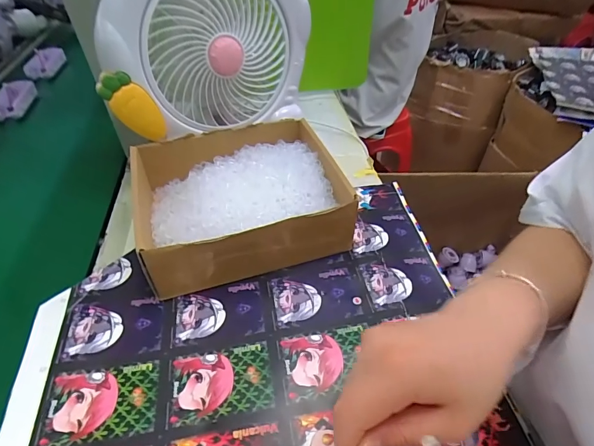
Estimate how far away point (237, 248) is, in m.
0.386
